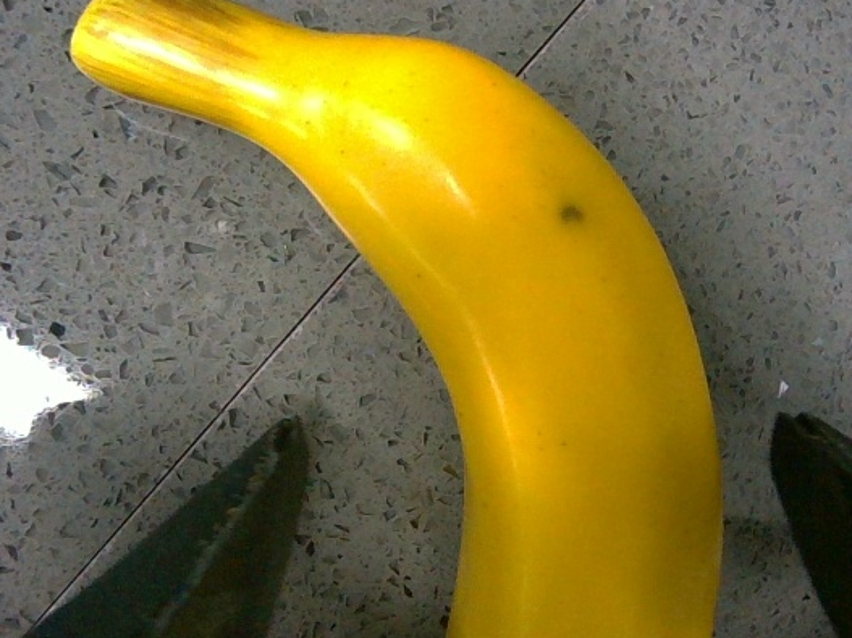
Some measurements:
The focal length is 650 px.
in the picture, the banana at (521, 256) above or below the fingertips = above
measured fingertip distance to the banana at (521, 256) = 0.030 m
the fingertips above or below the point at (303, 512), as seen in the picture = above
